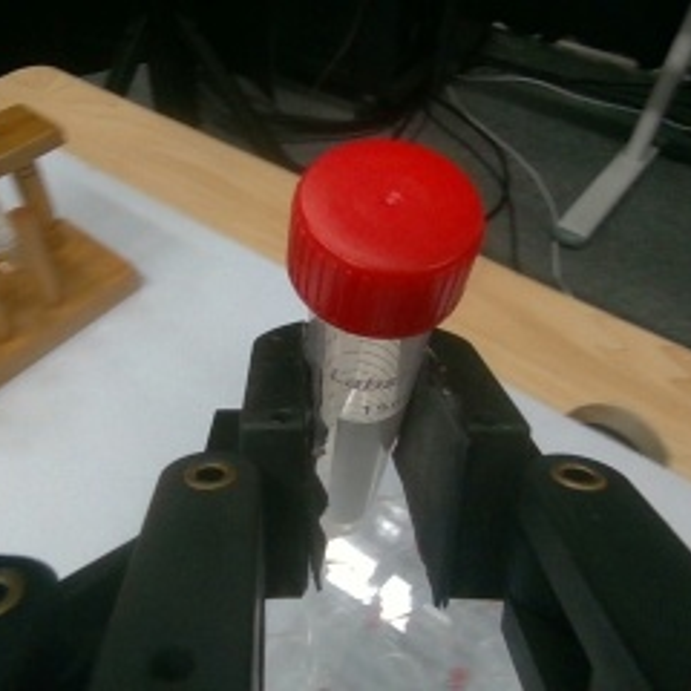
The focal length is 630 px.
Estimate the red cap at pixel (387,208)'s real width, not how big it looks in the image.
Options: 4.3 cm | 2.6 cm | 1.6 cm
1.6 cm
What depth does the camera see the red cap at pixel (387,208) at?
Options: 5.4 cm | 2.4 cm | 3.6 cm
5.4 cm
